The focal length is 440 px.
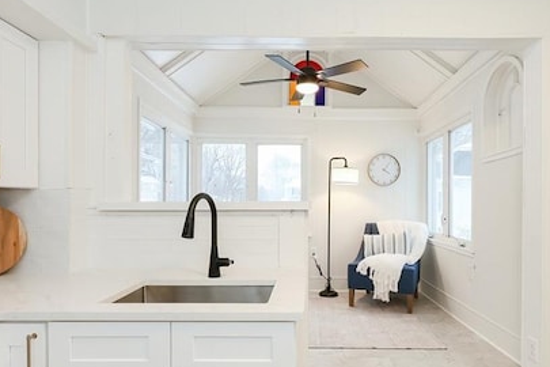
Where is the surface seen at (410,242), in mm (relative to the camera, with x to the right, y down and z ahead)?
(1597, 698, 5071)

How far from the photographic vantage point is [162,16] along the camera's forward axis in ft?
7.81

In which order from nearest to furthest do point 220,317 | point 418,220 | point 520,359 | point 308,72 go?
point 220,317 → point 520,359 → point 308,72 → point 418,220

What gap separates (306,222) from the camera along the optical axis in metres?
2.28

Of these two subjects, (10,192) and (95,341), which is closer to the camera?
(95,341)

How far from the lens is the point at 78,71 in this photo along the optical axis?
2.29m

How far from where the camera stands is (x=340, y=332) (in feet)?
12.1

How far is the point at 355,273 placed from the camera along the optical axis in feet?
15.6

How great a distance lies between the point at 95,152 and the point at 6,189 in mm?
443

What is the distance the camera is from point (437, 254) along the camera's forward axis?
4.77 metres

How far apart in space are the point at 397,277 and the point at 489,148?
1.62 meters

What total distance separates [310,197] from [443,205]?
5.64 feet

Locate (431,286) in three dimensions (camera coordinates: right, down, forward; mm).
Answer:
(1803, 1185, 4942)

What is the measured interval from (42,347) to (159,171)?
3.35m

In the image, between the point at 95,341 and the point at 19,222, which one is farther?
the point at 19,222

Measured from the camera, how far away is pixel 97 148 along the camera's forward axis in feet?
7.71

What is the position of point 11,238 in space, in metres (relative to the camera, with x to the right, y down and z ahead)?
(-1.22, 0.26, 2.09)

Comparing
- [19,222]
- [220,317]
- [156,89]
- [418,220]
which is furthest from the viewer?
[418,220]

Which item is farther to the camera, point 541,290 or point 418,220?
point 418,220

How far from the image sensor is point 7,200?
86.0 inches

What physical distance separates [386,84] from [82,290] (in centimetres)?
486

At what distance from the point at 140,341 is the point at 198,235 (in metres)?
0.93

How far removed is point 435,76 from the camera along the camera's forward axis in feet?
15.1
